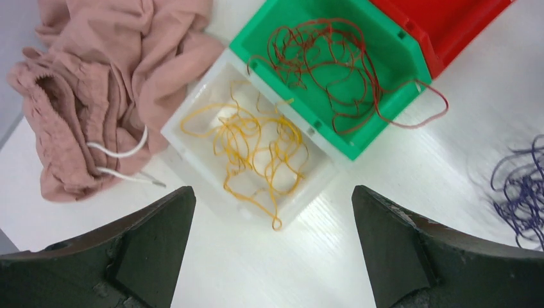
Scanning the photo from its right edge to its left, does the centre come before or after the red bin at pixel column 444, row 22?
after
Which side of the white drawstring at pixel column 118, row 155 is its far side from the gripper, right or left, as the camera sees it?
left
